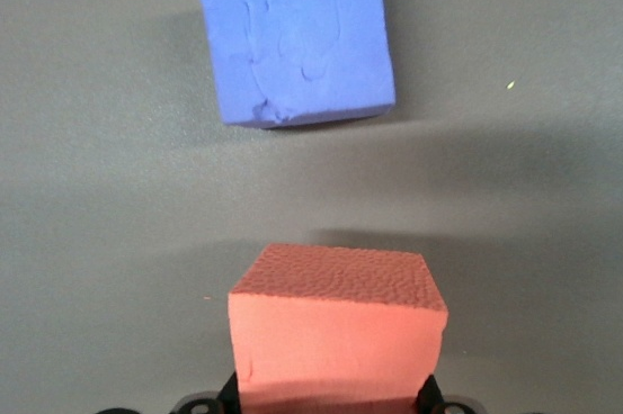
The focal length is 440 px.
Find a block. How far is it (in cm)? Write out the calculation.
Location: (296, 21)
Edges: (208, 41), (384, 20)
Size in the image = √((384 - 208)² + (41 - 20)²) = 177 px
Physical size ≈ 5.9 cm
Distance from the camera = focal length · physical size / size in the image = 440 · 5.9 / 177 = 14.7 cm
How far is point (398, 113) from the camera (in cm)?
20.7
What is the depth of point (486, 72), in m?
0.204
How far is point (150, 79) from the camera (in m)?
0.203
